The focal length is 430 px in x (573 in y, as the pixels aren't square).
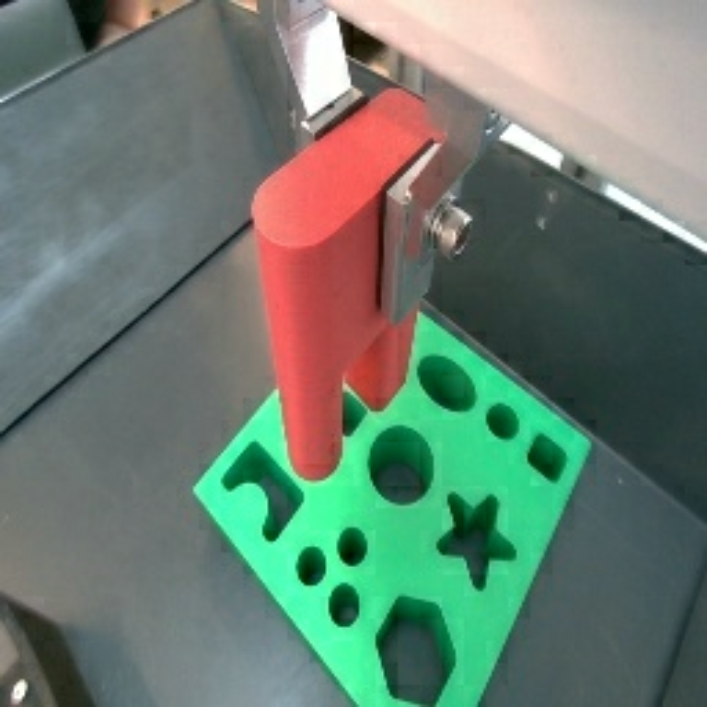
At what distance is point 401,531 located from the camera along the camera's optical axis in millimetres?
322

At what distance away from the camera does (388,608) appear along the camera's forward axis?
0.297m

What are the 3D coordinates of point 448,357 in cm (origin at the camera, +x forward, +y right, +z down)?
(39.3, 9.4, 0.3)

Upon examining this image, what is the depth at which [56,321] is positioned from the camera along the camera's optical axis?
467 mm

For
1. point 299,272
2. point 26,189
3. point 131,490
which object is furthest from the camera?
point 26,189

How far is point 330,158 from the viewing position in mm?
116

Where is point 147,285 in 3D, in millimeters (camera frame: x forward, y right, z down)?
(506, -233, -60)

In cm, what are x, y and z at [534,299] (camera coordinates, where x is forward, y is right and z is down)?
(40.6, 17.9, -3.8)

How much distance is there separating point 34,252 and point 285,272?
0.485 metres

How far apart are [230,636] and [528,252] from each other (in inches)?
14.04

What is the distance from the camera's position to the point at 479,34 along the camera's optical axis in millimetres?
73

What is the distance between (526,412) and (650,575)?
137 millimetres

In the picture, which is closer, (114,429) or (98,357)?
(114,429)

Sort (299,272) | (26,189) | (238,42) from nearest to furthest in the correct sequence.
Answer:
(299,272), (26,189), (238,42)

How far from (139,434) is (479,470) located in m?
0.321

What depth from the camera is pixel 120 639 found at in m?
0.340

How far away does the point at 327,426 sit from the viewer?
0.485ft

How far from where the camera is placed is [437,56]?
80mm

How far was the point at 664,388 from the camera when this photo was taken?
1.156 ft

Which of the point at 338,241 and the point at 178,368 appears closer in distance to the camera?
the point at 338,241

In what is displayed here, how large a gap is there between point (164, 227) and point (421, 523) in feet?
1.308

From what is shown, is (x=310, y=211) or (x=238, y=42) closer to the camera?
(x=310, y=211)

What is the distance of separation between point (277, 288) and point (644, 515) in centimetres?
39.8
